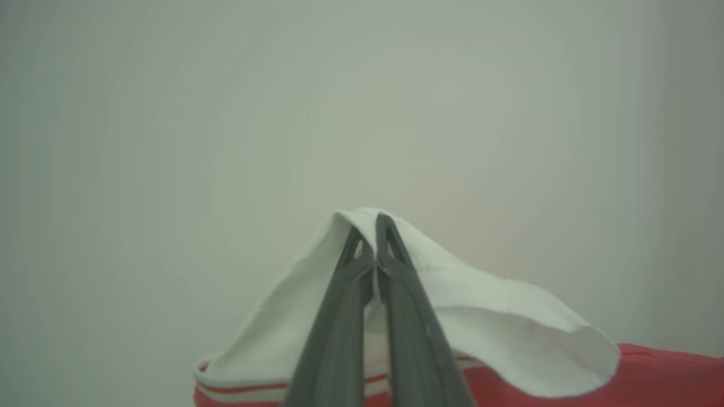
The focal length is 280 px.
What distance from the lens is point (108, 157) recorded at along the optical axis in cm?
27.2

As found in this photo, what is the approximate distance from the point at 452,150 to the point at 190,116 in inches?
11.36

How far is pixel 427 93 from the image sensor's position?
0.311 metres

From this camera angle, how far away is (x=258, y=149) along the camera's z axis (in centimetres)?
29.6

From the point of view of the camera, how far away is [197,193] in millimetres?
288

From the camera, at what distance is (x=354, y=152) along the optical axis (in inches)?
12.14

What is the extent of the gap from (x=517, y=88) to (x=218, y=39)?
0.340 meters

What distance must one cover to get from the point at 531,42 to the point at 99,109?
19.04 inches

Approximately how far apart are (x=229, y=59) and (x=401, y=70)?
18.6 cm

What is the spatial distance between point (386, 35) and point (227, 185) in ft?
0.790

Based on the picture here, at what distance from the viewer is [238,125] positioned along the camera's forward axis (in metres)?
0.291

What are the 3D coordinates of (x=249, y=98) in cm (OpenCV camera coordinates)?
(-12.1, -12.5, 29.1)

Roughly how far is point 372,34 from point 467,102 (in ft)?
0.432

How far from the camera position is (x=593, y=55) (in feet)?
1.077

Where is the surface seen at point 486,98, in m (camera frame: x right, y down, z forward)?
(0.144, -0.136, 0.319)

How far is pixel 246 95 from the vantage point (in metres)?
0.290

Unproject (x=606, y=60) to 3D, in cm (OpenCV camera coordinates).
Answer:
(30.5, -19.5, 32.9)

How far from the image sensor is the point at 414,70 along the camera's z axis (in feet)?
1.010
